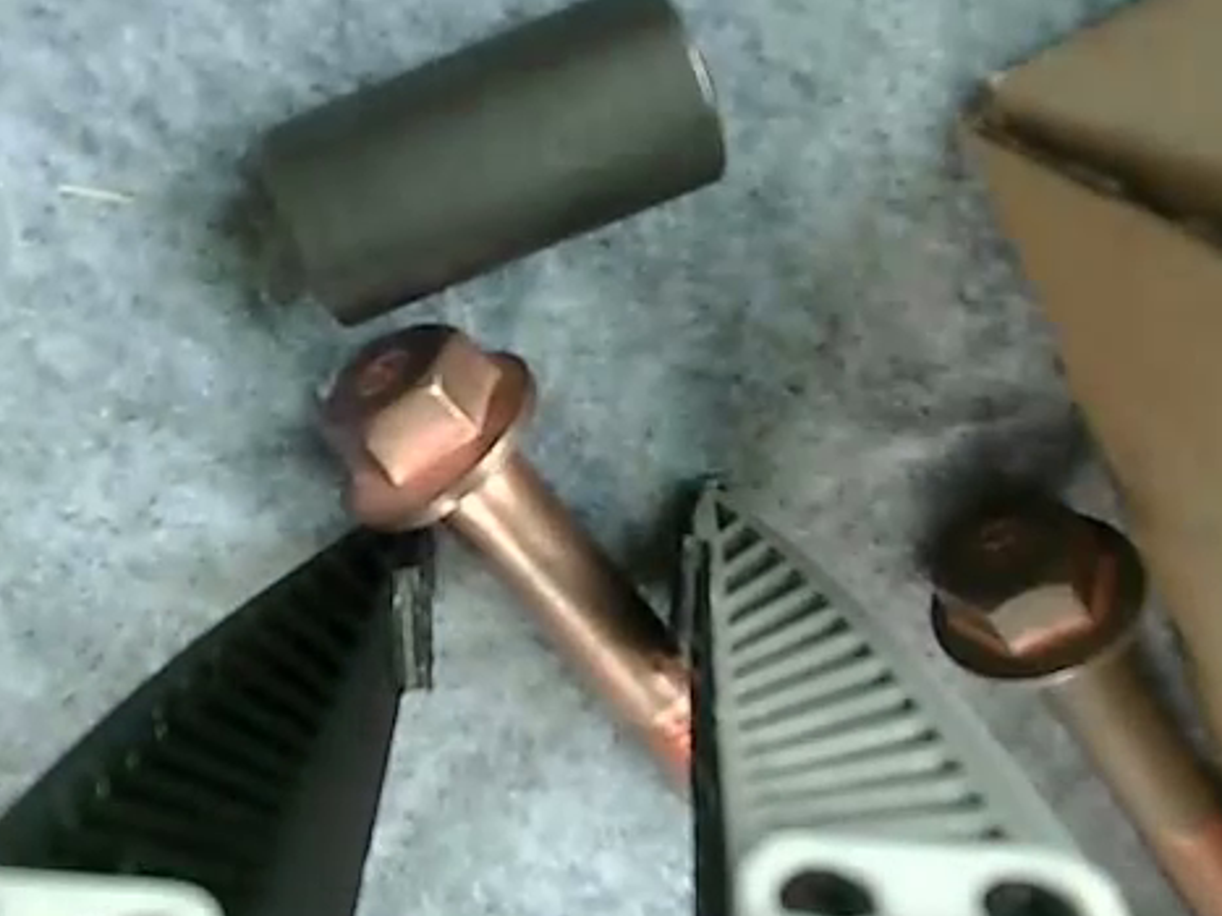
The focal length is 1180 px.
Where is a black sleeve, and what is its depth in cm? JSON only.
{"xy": [488, 147], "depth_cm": 8.9}
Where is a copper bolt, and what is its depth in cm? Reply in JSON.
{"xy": [501, 522], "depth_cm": 11.1}
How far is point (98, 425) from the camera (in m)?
0.111
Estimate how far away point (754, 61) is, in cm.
10.3
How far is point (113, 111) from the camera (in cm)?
10.1
